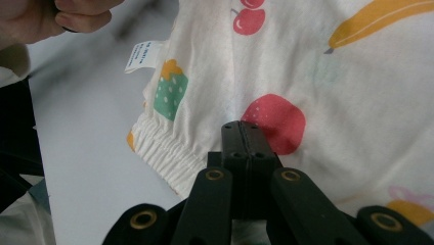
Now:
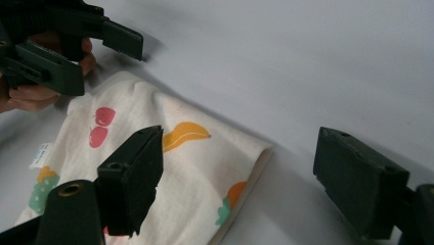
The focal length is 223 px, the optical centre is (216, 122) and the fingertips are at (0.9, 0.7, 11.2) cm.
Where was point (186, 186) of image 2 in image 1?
[407, 81]
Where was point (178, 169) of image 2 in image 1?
[380, 63]
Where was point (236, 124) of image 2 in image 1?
out of view
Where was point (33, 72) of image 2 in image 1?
out of view
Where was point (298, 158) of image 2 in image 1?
out of view
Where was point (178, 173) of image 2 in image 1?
[383, 66]
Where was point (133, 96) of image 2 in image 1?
out of view
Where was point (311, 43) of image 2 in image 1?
out of view
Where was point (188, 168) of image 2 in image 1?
[403, 61]
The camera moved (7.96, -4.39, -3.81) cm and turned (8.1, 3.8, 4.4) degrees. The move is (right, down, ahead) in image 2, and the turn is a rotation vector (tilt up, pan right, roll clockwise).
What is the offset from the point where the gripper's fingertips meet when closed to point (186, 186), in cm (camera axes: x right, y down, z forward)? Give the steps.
Match in image 1: (407, 81)
Lens distortion: small
With the camera's turn undone = (407, 81) rotated by (-8.1, -3.8, -4.4) degrees = (377, 101)
Parallax in x = 377 - 186 = 191 px
Pixels from centre = 377 - 216 = 161 px
Depth = (focal length * move right - pixels from centre * move ahead) / parallax = (223 * 7.96 - 161 * (-3.81)) / 191 = (1775.08 - (-613.41)) / 191 = 2388.49 / 191 = 12.5 cm
Right of the camera = (x - centre x) * depth / focal length = (186 - 216) * 12.5 / 223 = -1.7 cm
Down from the camera = (y - centre y) * depth / focal length = (186 - 122) * 12.5 / 223 = 3.6 cm
Offset = (right, down, depth) - fingertips = (-1.7, 3.6, 12.5) - (0.9, 0.7, 11.2) = (-2.6, 2.9, 1.3) cm
Between the fingers? no
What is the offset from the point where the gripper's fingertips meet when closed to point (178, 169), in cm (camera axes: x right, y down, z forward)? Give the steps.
Match in image 1: (380, 63)
Lens distortion: small
With the camera's turn undone = (380, 63) rotated by (-8.1, -3.8, -4.4) degrees = (351, 87)
Parallax in x = 351 - 178 = 173 px
Pixels from centre = 351 - 216 = 135 px
Depth = (focal length * move right - pixels from centre * move ahead) / parallax = (223 * 7.96 - 135 * (-3.81)) / 173 = (1775.08 - (-514.35)) / 173 = 2289.43 / 173 = 13.2 cm
Right of the camera = (x - centre x) * depth / focal length = (178 - 216) * 13.2 / 223 = -2.2 cm
Down from the camera = (y - centre y) * depth / focal length = (169 - 122) * 13.2 / 223 = 2.8 cm
Offset = (right, down, depth) - fingertips = (-2.2, 2.8, 13.2) - (0.9, 0.7, 11.2) = (-3.1, 2.1, 2.0) cm
Between the fingers? no
